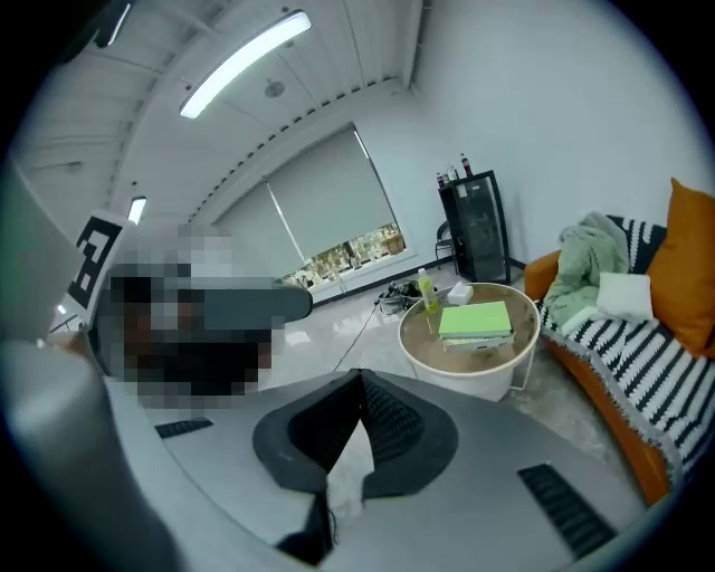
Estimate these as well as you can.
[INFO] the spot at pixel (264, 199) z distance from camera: 8.6 ft.
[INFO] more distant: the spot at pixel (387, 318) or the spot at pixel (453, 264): The spot at pixel (453, 264).
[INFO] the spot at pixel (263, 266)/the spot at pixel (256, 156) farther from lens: The spot at pixel (263, 266).
